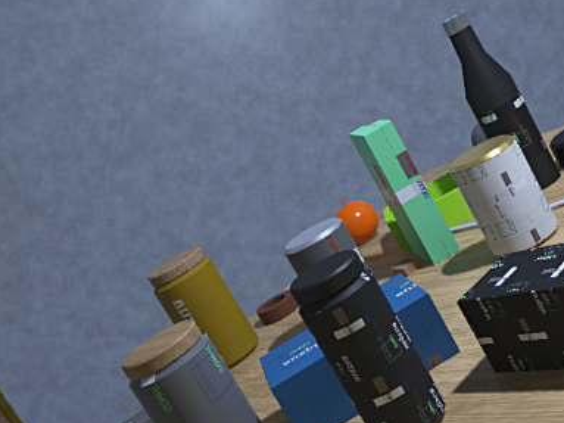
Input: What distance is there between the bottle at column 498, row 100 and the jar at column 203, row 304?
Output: ~0.424 meters
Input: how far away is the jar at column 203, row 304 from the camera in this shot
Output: ~1.066 meters
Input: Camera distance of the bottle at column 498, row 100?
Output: ~1.047 meters
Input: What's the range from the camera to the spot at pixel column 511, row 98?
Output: ~1.050 meters
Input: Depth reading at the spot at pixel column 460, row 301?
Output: ~0.678 meters
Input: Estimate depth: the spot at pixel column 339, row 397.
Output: ~0.756 meters
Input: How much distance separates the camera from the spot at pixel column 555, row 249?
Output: ~0.668 meters
